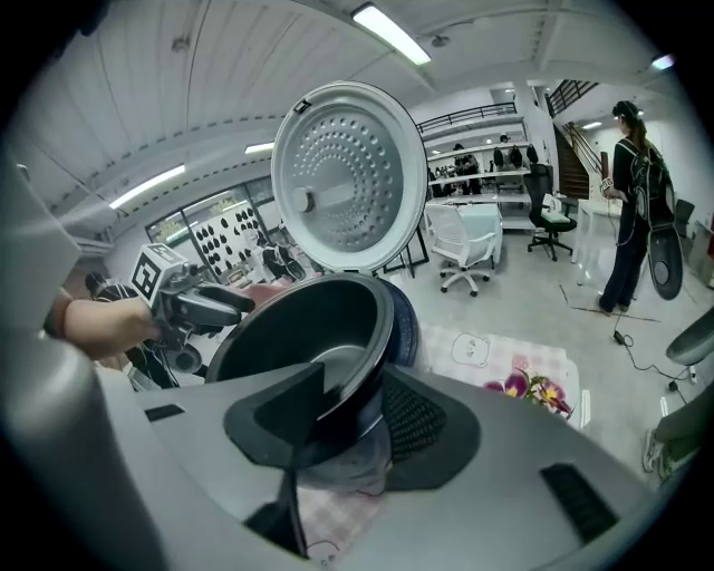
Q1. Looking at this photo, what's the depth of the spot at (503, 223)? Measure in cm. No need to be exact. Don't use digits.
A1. two hundred twenty-one centimetres

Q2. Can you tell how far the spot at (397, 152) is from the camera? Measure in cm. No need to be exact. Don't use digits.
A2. fifteen centimetres

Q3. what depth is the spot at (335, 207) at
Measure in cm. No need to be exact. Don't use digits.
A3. twenty-four centimetres

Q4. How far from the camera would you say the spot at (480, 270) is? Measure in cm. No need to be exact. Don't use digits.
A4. one hundred fifty-six centimetres

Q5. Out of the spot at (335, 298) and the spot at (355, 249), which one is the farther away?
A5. the spot at (355, 249)

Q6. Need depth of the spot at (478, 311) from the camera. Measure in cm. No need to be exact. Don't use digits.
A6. one hundred twenty-eight centimetres

